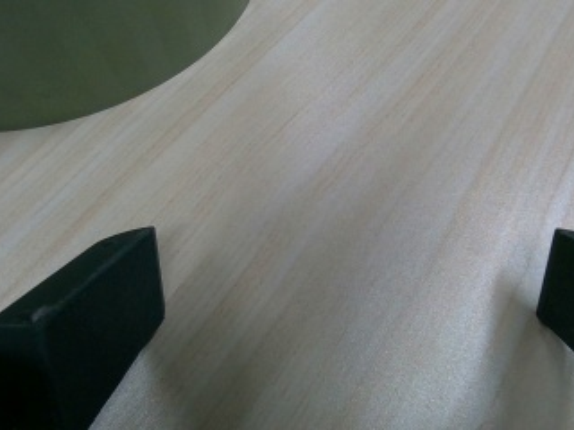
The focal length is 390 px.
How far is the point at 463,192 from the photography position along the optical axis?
112 mm

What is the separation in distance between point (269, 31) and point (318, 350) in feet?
0.381

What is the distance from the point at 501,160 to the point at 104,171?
123mm

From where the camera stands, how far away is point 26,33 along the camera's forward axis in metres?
0.105

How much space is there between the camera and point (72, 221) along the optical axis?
117 millimetres

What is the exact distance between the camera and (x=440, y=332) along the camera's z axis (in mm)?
96

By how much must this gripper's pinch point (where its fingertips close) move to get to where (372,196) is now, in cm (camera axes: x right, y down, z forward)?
(0.7, -1.3, 0.1)

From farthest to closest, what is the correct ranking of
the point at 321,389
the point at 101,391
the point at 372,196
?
the point at 372,196 > the point at 321,389 > the point at 101,391

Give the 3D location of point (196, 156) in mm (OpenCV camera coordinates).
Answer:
(-28, -18, 124)

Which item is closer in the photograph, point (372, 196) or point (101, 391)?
point (101, 391)

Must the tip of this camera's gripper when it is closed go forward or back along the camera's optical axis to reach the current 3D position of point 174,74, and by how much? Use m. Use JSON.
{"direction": "forward", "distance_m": 0.027}

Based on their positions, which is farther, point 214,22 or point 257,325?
point 214,22

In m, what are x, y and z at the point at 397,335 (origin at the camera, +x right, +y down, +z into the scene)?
(0.028, 0.031, 0.096)

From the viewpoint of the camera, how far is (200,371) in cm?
9.6

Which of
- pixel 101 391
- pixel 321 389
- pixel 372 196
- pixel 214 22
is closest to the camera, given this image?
pixel 101 391

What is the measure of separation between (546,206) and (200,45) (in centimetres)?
12.5

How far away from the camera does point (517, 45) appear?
0.137 metres

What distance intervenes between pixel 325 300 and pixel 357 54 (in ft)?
0.298

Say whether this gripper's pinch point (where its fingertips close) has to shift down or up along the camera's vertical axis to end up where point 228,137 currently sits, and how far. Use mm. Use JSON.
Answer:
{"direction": "up", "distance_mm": 33}

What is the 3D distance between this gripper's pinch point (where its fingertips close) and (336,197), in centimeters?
1.3

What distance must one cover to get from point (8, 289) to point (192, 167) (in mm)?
59

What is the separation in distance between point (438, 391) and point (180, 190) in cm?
8.9

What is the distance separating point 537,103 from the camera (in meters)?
0.125

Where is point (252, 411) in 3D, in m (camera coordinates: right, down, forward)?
(-0.008, 0.046, 0.091)

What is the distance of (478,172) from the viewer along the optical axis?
0.115 meters

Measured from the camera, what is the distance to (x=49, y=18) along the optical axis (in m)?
0.104
